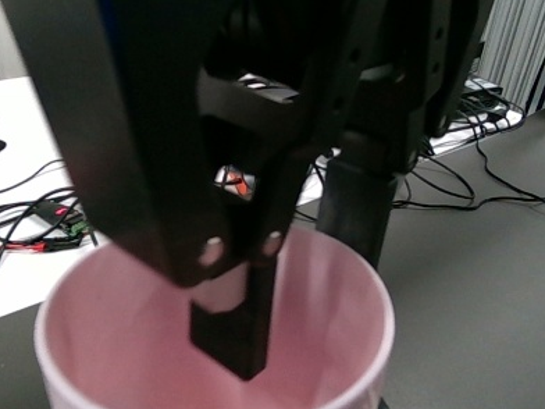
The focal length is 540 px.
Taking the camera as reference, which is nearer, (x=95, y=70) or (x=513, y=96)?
(x=95, y=70)

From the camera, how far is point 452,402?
19.24 inches

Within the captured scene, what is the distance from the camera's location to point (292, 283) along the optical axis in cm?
13.0

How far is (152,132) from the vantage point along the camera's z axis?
8.4cm

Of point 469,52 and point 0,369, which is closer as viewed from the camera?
point 469,52

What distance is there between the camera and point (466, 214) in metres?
0.769

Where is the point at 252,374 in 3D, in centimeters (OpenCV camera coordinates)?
(-0.5, 4.0, 12.6)

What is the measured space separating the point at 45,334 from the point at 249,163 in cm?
5.3

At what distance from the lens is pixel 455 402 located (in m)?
0.489

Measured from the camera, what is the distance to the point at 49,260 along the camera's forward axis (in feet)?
2.055

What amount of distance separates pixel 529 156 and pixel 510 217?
24.0 centimetres

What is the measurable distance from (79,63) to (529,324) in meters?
0.610

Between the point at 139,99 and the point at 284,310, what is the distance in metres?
0.073

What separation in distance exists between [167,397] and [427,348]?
452 millimetres

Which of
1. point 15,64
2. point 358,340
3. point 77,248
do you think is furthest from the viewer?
point 15,64

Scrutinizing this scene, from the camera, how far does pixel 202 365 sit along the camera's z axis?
0.468ft

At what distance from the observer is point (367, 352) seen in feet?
0.352

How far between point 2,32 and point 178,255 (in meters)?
2.257

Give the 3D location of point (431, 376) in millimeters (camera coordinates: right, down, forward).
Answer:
(151, 163, 512)

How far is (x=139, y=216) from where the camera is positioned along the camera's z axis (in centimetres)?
9.2

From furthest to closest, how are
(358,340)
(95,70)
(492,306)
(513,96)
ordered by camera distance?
(513,96), (492,306), (358,340), (95,70)

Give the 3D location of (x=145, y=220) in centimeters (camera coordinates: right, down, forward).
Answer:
(-2.2, 0.3, 9.2)

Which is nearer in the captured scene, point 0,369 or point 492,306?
point 0,369
